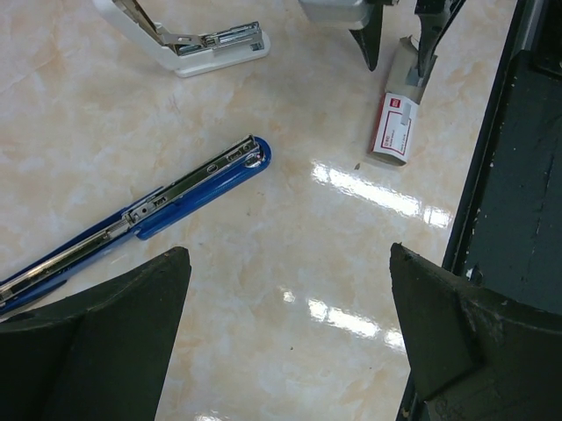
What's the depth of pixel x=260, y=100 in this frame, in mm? 360 mm
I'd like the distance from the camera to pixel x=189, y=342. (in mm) 310 mm
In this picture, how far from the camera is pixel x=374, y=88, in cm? 37.2 cm
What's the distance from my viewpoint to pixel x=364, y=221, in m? 0.343 m
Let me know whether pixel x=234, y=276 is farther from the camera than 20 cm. yes
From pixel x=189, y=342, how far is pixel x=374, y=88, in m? 0.320 m
